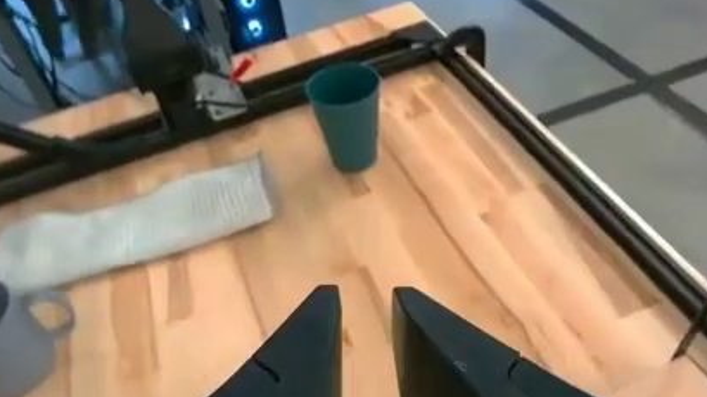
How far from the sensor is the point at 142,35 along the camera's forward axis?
631 mm

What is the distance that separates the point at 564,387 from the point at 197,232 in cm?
58.7

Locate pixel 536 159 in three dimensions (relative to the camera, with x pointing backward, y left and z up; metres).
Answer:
(-0.652, -0.208, 0.044)

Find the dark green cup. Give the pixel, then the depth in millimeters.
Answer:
[343,111], 600 millimeters

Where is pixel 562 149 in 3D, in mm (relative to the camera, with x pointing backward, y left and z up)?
(-638, -232, 54)

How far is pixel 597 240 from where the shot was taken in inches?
22.16

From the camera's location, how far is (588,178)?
60.4 cm

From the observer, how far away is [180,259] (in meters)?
0.612

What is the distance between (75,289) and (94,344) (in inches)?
3.31

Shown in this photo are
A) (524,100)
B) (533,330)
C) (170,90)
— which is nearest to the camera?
(533,330)

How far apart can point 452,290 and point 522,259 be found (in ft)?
0.256

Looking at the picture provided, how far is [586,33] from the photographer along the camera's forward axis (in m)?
2.354

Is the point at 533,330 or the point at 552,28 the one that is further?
the point at 552,28

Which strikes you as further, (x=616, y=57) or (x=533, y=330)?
(x=616, y=57)

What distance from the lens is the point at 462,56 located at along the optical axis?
792mm

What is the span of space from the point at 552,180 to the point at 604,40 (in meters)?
1.941

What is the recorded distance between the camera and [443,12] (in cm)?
263.8

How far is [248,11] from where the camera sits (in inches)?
82.83
